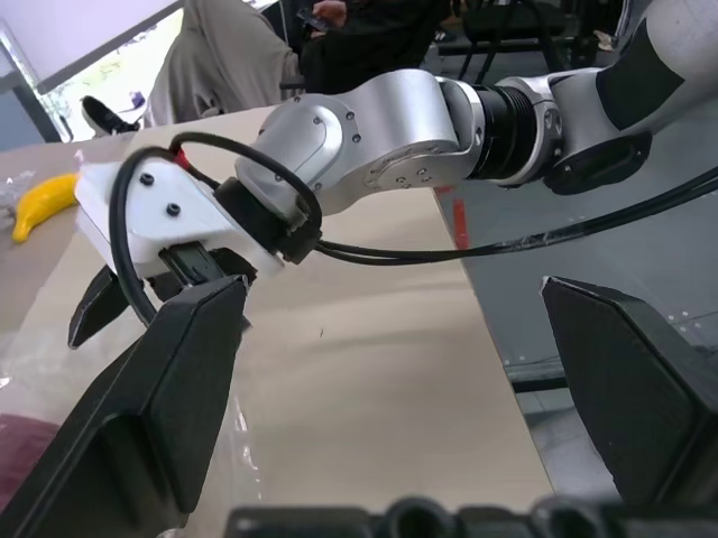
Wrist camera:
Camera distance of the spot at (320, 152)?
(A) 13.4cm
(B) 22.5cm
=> (B)
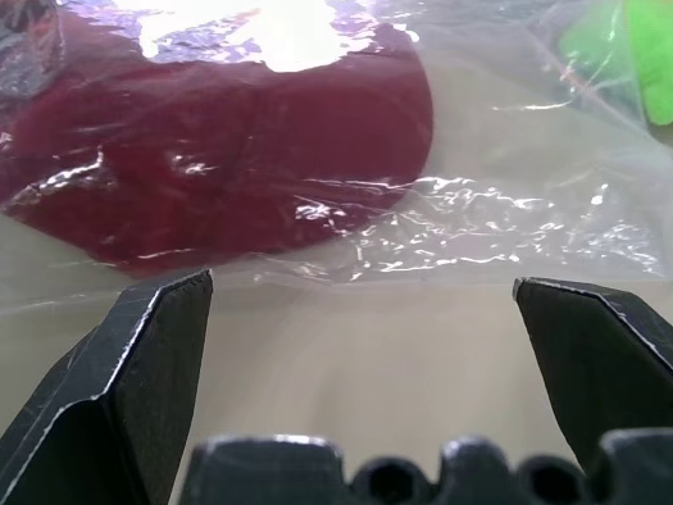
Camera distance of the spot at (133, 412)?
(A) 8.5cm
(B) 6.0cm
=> (B)
